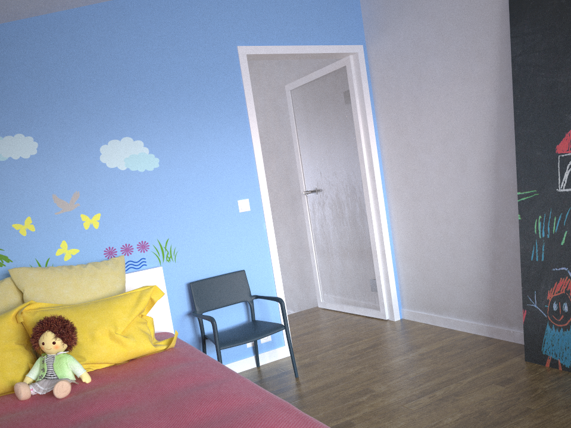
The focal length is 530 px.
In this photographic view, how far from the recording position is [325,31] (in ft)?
12.7

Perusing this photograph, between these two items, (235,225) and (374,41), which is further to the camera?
(374,41)

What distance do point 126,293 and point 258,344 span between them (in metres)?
1.22

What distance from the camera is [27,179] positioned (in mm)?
2926

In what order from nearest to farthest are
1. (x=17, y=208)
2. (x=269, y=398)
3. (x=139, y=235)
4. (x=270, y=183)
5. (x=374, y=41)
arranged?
(x=269, y=398), (x=17, y=208), (x=139, y=235), (x=374, y=41), (x=270, y=183)

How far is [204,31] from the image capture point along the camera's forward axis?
3439 millimetres

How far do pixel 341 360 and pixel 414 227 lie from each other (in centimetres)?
114

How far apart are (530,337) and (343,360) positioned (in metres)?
1.13

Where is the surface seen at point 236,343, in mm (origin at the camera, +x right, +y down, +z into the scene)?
(-282, 746, 3015)

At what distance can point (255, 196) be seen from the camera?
3570 mm

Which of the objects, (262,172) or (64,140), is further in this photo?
(262,172)

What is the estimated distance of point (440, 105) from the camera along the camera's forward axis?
3.48 metres

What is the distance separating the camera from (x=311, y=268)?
5293 mm

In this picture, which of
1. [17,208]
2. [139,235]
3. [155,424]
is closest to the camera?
[155,424]

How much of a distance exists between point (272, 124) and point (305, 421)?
4.24 m

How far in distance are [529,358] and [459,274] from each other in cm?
79

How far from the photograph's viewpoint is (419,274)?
390 cm

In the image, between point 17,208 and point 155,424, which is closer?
point 155,424

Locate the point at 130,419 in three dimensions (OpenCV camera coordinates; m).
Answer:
(-0.52, 0.69, 1.74)

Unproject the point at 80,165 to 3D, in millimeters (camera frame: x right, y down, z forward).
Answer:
(-1175, -279, 3057)

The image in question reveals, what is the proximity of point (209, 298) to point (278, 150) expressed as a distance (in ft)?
8.34

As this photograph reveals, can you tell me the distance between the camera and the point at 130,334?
246 centimetres

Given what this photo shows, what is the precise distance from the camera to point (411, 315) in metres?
4.04
